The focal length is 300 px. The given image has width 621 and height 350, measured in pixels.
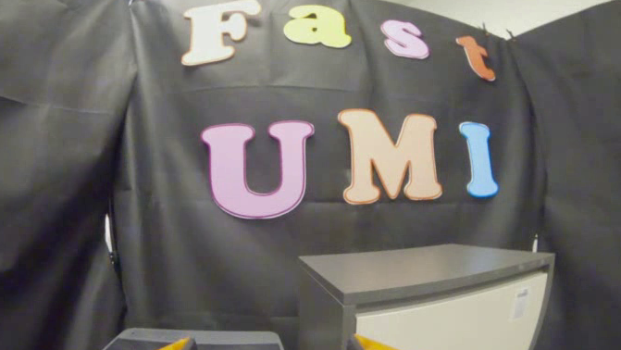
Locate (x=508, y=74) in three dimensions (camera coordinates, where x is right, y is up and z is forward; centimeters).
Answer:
(88.7, 54.9, 106.9)

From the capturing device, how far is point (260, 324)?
699 mm

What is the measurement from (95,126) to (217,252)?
48.9cm

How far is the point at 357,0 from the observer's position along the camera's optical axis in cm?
100.6

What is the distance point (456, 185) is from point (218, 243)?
723 mm

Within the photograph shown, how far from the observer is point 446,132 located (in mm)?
903

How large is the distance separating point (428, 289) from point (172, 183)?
68.3 cm

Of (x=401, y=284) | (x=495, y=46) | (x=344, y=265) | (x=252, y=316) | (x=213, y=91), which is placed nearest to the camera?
(x=401, y=284)

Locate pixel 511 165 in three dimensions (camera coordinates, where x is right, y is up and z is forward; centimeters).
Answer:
(73.5, 7.1, 93.5)

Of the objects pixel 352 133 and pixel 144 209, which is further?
pixel 352 133

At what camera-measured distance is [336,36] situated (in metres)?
0.926

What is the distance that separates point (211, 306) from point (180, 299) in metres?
0.086

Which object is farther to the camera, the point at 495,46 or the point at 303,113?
the point at 495,46

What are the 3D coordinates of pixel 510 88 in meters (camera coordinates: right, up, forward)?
(0.859, 0.459, 1.043)

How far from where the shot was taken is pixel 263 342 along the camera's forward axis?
0.536 metres

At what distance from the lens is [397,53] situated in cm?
95.3

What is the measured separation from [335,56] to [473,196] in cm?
66.3

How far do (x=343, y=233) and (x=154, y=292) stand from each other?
1.783 ft

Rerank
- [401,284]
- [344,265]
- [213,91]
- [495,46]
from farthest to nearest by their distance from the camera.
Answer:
[495,46]
[213,91]
[344,265]
[401,284]

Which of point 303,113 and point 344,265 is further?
point 303,113

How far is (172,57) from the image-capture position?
2.637 feet

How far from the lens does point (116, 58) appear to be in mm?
696

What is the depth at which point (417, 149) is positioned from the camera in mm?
861
